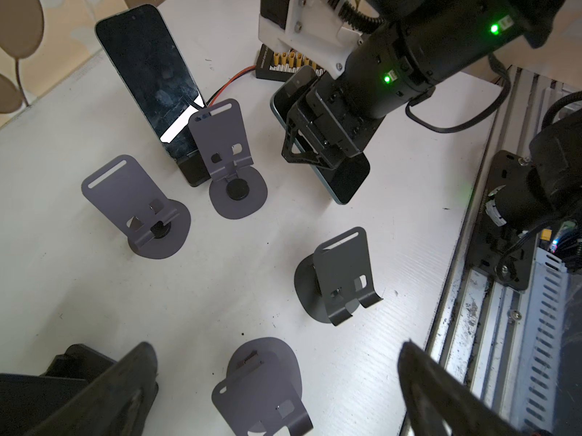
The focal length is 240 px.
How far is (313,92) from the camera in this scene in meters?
0.196

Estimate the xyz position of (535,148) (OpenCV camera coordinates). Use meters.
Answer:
(0.269, -0.072, 0.283)

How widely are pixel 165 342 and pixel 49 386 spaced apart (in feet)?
0.348

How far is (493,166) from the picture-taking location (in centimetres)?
38.4

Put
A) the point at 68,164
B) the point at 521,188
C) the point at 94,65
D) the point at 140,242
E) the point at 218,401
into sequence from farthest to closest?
the point at 94,65 > the point at 68,164 > the point at 521,188 > the point at 140,242 > the point at 218,401

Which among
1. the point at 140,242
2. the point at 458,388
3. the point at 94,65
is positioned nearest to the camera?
the point at 458,388

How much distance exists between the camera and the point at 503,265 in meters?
0.318

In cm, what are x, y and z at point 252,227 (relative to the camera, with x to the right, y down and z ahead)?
(-5.4, 1.3, 33.5)

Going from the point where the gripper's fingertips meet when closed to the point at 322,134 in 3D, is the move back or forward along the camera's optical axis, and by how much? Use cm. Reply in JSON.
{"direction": "forward", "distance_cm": 12.5}

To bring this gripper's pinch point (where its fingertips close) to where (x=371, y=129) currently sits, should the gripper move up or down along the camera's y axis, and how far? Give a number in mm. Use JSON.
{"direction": "up", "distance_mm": 125}

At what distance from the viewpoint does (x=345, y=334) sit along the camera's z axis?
0.291 meters

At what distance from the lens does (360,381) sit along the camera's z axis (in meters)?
0.274

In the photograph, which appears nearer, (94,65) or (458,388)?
(458,388)

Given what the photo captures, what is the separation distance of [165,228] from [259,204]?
131 millimetres

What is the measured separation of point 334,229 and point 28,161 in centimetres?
48.0

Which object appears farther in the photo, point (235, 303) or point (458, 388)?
point (235, 303)

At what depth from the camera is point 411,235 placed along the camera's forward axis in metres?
0.342

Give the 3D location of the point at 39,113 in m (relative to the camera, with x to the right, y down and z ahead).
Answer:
(-0.432, -0.168, 0.392)

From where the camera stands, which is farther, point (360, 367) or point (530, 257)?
point (530, 257)

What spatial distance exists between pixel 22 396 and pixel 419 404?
26.3cm

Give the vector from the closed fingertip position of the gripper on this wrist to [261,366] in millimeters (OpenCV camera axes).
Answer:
(-19, 61, 98)

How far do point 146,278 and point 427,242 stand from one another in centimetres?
37.4

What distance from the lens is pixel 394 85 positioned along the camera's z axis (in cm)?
18.4

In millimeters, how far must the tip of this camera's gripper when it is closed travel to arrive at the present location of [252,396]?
134

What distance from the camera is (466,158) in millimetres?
396

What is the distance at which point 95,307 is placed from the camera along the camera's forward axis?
286 mm

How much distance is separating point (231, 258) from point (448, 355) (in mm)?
277
